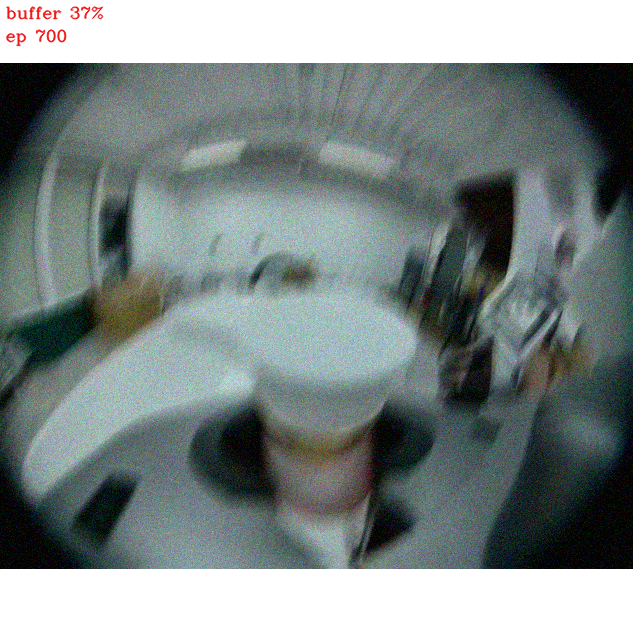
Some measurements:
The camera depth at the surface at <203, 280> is 3.3 m.
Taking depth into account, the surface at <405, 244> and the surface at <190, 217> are 5.7 m apart.
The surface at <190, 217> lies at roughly 2.8 m from the camera.
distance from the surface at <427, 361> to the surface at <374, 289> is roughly 2.7 m
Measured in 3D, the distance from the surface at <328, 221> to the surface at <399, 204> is 1.9 m.
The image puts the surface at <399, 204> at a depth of 2.8 m.
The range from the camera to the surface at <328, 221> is 3.1 m.
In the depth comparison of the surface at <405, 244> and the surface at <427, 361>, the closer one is the surface at <427, 361>.
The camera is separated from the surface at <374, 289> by 3.8 m.
